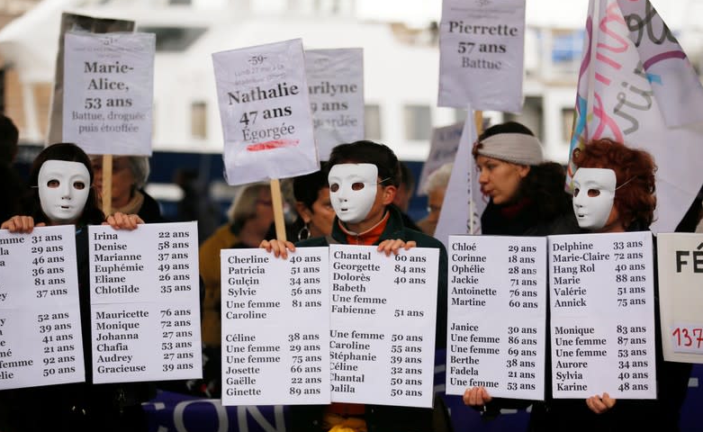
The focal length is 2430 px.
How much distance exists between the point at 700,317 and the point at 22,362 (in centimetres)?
290

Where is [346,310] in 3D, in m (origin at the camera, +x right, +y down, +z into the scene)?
(-0.02, 0.40, 10.34)

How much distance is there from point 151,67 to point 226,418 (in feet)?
6.69

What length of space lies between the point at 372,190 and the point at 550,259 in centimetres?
83

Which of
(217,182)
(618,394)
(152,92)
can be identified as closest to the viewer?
(618,394)

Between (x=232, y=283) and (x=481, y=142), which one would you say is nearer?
(x=232, y=283)

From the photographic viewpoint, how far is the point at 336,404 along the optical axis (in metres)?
10.6

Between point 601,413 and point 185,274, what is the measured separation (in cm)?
191

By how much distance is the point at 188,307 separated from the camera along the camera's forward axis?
10.6m

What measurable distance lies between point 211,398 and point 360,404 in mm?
4010

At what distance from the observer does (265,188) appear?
17.9 m

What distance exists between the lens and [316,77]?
1565 centimetres

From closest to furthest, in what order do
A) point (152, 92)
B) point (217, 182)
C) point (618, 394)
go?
1. point (618, 394)
2. point (152, 92)
3. point (217, 182)

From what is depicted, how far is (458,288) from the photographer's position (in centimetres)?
1031

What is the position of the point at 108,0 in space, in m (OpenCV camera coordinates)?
(-5.03, -4.47, 50.44)

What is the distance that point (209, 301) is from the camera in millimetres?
17124

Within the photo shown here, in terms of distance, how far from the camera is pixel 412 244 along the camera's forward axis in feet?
33.7

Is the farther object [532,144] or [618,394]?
[532,144]

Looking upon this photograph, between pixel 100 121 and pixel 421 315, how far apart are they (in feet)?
12.8

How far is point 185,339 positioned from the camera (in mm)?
10585

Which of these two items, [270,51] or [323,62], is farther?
[323,62]

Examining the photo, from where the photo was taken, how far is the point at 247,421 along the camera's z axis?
42.9 ft

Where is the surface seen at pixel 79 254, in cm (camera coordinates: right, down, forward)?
(-120, 17, 1079)
